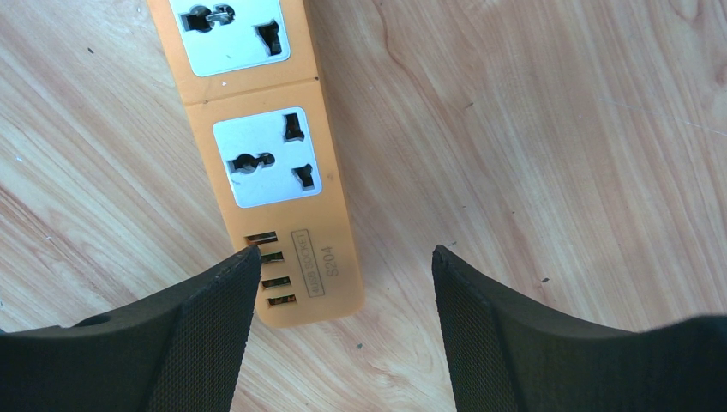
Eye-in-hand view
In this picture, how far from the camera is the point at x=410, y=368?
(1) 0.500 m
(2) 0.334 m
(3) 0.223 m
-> (3)
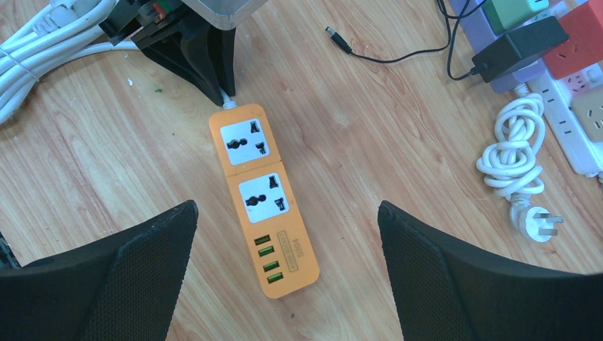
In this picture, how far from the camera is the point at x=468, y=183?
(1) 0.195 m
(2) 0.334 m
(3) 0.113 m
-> (2)
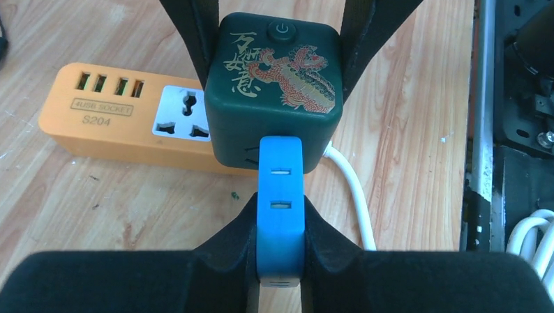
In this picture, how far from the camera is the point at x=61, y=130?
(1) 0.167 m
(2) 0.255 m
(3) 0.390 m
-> (1)
